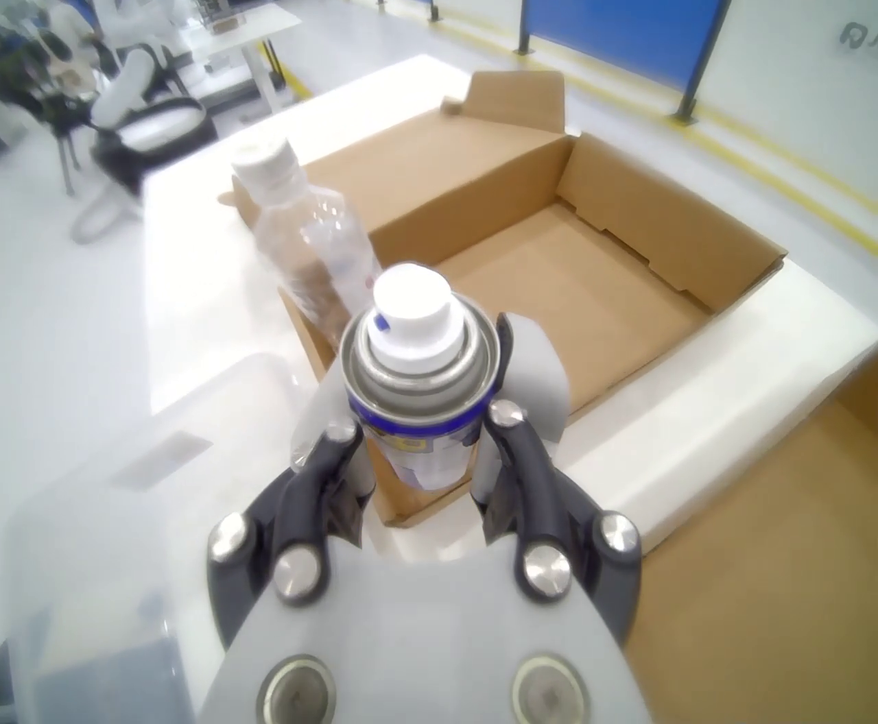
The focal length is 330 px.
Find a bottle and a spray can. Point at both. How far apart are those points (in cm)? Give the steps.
Bottle: at (312, 237), depth ≈ 17.3 cm
Spray can: at (422, 355), depth ≈ 7.0 cm
Difference across the image ≈ 8.5 cm
Depth difference = 17.3 - 7.0 = 10.3 cm
Straight-line distance = √(difference across the image² + depth difference²) = √(8.5² + 10.3²) = 13.4 cm
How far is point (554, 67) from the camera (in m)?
2.240
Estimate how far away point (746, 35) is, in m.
1.315
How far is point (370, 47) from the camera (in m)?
2.956
